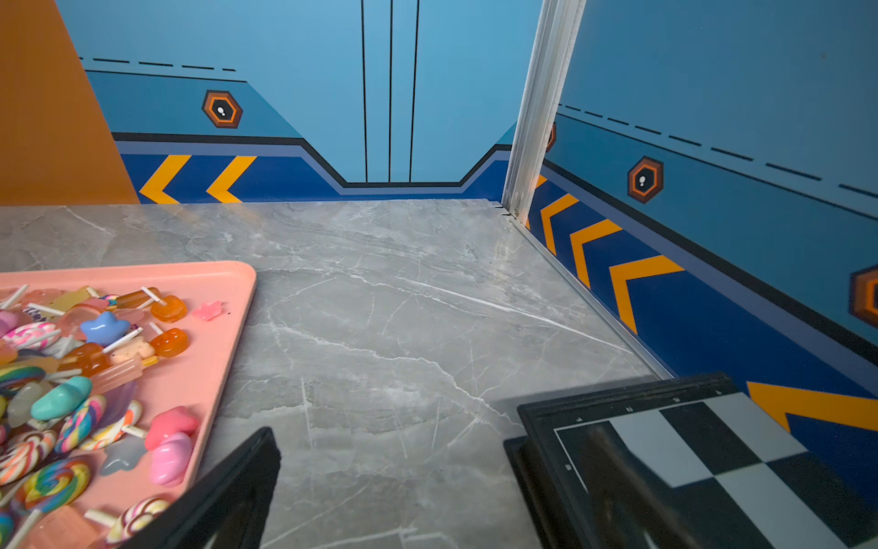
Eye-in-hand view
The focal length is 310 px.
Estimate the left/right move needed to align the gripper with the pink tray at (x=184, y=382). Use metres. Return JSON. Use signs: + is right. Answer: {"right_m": -0.170}
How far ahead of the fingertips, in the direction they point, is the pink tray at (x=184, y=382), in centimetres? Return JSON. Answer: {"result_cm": 9.3}
